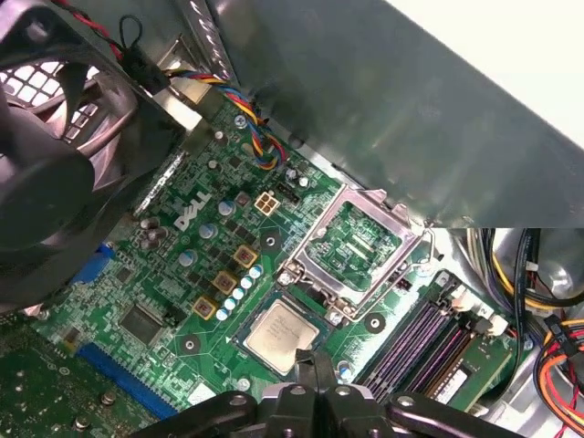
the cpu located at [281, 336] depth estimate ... 7.9 inches
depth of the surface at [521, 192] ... 3.6 inches
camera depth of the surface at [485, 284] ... 8.0 inches
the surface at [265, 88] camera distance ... 6.8 inches
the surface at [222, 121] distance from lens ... 8.2 inches
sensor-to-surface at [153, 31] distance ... 5.9 inches
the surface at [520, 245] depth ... 7.4 inches
